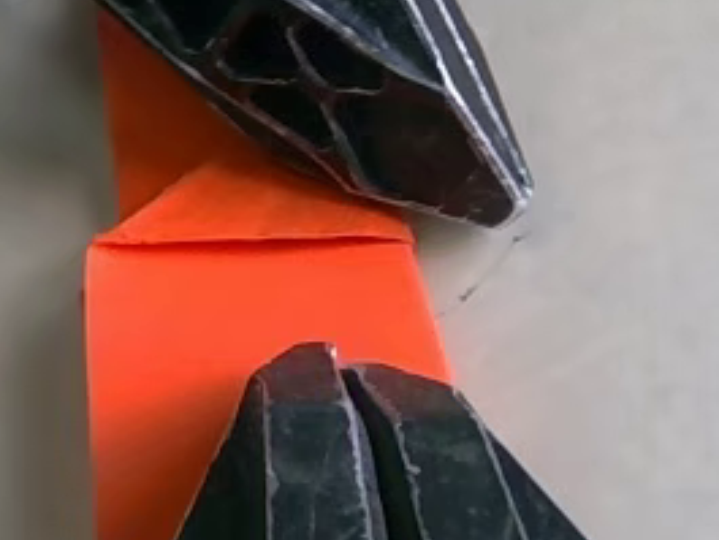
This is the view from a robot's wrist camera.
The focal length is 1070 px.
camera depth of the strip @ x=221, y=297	11.1 centimetres
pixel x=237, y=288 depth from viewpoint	11.2 centimetres
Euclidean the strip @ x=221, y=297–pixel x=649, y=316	5.4 centimetres
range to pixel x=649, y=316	13.2 centimetres
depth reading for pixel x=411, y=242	12.3 centimetres
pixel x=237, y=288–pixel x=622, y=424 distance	4.6 centimetres
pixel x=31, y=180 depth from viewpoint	13.9 centimetres
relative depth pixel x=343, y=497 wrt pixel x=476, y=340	-5.8 centimetres
